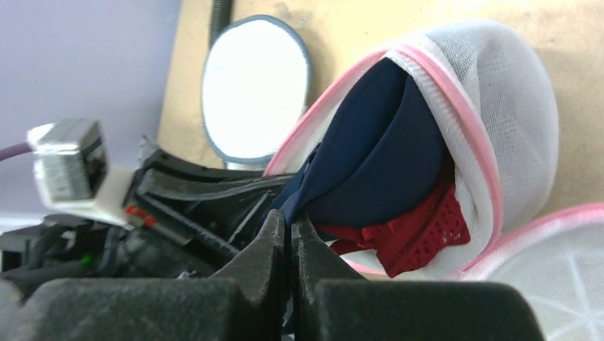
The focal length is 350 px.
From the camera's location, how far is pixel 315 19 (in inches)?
14.92

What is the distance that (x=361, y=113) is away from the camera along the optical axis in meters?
0.133

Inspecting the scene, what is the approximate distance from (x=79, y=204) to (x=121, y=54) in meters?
0.497

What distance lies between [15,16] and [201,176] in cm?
48.0

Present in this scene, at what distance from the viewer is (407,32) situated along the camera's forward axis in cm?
30.2

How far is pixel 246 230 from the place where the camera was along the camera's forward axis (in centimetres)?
27.0

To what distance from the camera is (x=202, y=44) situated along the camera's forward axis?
0.549m

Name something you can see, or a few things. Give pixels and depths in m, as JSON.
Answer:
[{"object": "bra", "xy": [380, 159], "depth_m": 0.140}, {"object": "bag", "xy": [501, 101], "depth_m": 0.161}]

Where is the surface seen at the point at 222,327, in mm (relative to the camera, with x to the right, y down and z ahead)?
(-7, 15, 32)

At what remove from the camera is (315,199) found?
13.6 centimetres

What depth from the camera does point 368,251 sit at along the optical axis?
0.171 m

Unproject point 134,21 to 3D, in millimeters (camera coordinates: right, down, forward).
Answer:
(-292, -259, 609)

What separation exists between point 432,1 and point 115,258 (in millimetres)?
320

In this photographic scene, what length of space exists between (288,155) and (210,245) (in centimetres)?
8.8

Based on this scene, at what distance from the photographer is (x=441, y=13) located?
0.926 feet

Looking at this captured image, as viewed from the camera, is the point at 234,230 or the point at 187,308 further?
the point at 234,230

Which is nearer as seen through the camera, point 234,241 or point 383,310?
point 383,310

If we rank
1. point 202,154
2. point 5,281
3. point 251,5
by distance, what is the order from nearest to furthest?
1. point 5,281
2. point 251,5
3. point 202,154
